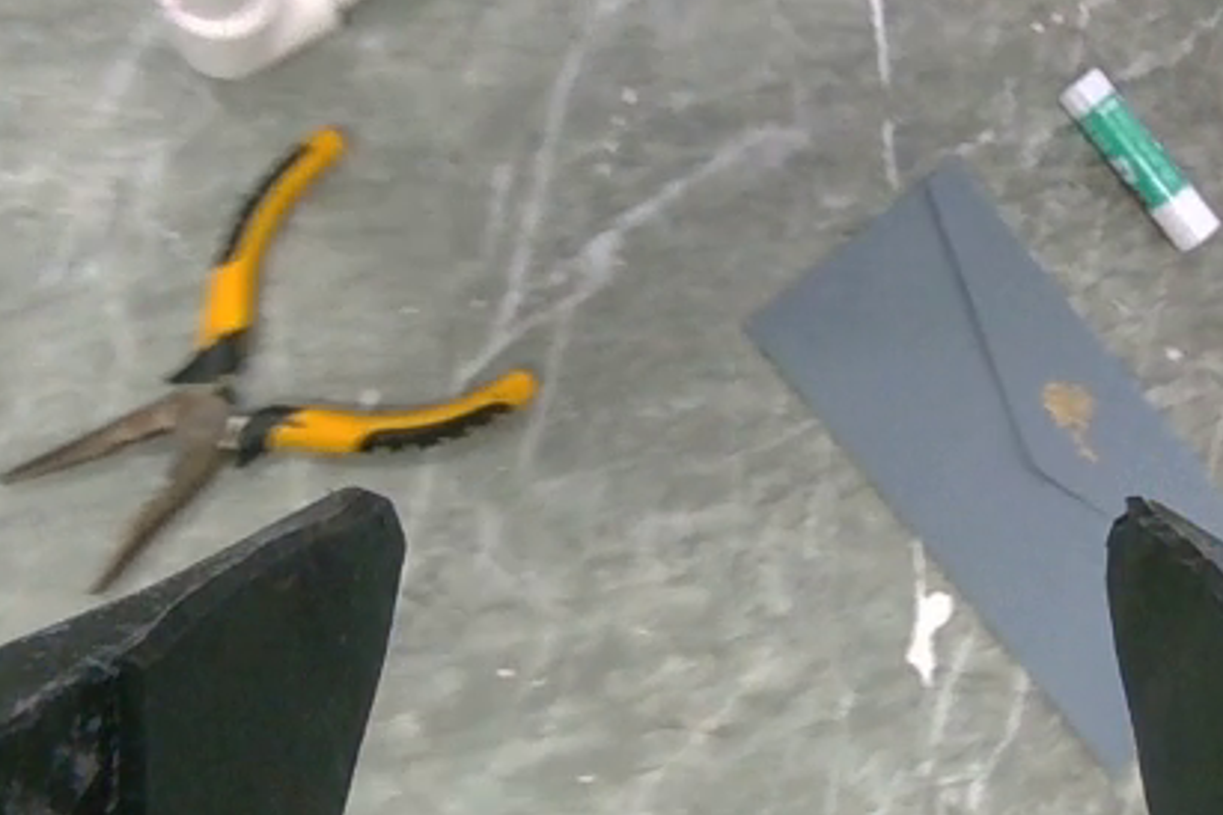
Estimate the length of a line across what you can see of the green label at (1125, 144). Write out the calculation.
Real span ≈ 4.7 cm
Opposite edges: (1094, 107), (1171, 198)
Span in the image = √((1171 − 1094)² + (198 − 107)²) = 119 px
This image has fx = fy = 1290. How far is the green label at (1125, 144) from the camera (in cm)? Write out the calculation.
Depth = focal length × real span ÷ span in the image = 1290 × 4.7 ÷ 119 = 50.9 cm
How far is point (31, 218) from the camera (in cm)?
41.2
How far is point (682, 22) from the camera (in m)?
0.486
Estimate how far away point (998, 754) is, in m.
0.471
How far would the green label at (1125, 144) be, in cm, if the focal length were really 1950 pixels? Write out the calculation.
Depth = focal length × real span ÷ span in the image = 1950 × 4.7 ÷ 119 = 77.0 cm
